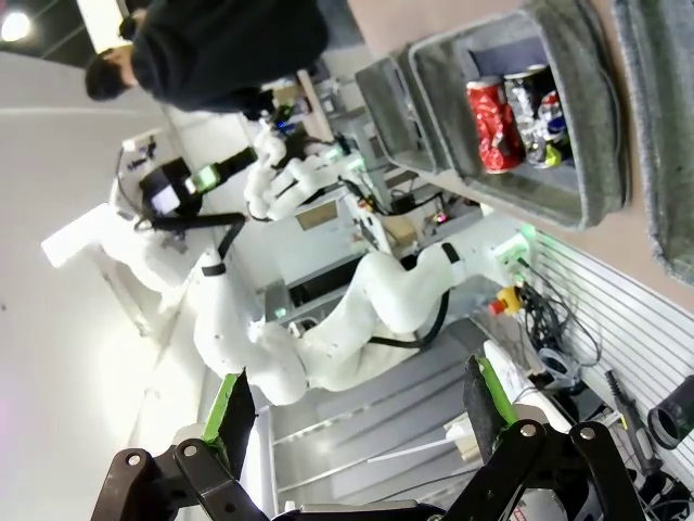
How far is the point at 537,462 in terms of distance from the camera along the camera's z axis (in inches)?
3.30

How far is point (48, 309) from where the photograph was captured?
1.66m

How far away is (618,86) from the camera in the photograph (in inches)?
10.74

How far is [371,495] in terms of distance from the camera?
301.8 cm

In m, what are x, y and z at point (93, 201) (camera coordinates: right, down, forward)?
(-1.872, -0.513, 2.500)

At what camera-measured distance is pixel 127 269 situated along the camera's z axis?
2582 mm

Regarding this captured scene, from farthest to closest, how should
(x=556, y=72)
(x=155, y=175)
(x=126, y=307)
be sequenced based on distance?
(x=126, y=307) > (x=155, y=175) > (x=556, y=72)

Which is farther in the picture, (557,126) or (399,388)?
(399,388)

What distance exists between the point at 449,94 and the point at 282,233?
15.152ft

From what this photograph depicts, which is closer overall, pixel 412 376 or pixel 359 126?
pixel 359 126

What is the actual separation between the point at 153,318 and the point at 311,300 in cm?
276.1

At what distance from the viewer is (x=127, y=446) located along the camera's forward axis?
175.2 centimetres

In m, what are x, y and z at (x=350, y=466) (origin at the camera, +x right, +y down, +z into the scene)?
(0.049, 1.759, 3.264)

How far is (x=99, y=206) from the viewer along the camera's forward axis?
2542 mm

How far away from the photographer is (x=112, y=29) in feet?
11.93

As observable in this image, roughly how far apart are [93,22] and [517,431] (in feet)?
18.52

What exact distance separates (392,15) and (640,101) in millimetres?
609

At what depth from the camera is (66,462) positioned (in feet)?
4.30

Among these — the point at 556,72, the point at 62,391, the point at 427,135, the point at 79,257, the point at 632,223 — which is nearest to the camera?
the point at 556,72

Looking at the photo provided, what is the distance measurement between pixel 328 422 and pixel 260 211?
2416mm

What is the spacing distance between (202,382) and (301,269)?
2.61 m

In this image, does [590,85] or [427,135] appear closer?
[590,85]

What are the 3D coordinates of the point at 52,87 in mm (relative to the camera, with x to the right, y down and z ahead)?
(-2338, -1460, 2279)
